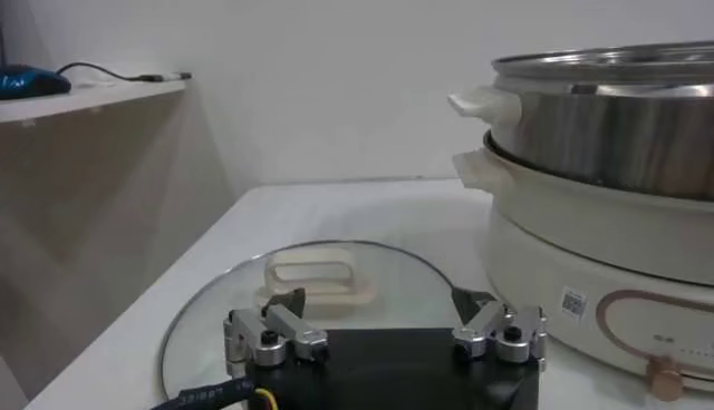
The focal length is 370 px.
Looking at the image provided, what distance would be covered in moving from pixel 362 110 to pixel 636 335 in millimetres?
518

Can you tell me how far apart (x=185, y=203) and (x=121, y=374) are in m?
0.480

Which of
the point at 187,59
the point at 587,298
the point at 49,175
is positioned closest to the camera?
the point at 587,298

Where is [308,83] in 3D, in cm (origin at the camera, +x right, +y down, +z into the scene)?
(-9.1, -22.0, 64.3)

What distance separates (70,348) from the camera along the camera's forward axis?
92.0cm

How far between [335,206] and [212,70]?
1.077 ft

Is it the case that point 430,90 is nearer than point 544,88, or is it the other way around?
point 544,88

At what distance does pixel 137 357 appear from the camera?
0.332m

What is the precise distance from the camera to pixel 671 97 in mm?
194

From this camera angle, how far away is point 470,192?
619 mm

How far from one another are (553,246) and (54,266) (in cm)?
100.8

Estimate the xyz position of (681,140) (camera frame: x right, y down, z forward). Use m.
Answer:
(0.176, -0.037, 0.199)

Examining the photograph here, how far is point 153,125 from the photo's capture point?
0.685m

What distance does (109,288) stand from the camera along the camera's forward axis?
0.838 meters

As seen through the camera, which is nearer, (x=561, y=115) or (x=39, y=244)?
(x=561, y=115)

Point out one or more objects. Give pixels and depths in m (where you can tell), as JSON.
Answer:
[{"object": "glass lid", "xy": [336, 284]}, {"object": "steamer", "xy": [609, 139], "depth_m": 0.222}]

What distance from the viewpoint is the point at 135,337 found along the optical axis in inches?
14.07

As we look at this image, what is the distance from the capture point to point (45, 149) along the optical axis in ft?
2.331
